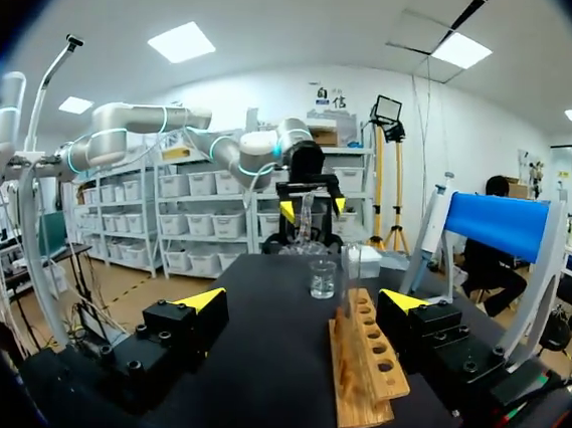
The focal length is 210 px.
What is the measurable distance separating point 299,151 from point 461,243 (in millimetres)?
2865

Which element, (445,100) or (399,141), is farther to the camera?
(445,100)

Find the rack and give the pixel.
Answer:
[365,370]

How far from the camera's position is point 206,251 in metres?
2.195

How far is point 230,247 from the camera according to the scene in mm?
2287

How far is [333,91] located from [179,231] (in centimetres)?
241.5

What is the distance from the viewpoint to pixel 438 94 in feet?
6.677

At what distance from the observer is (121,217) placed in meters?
2.233

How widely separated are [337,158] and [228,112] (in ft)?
4.853

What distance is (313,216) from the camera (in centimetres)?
179.3

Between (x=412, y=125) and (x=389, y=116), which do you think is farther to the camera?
(x=412, y=125)

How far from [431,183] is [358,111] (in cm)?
130.1

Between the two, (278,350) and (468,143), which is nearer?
(278,350)

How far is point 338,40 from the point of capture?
1.663 m

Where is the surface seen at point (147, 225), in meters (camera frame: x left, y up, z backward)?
(1.684, -0.129, -2.169)

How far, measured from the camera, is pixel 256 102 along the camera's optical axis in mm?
2364

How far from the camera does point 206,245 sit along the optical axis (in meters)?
2.367

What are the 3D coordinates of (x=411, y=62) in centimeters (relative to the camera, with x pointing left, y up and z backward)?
(-150.2, 190.7, -178.2)
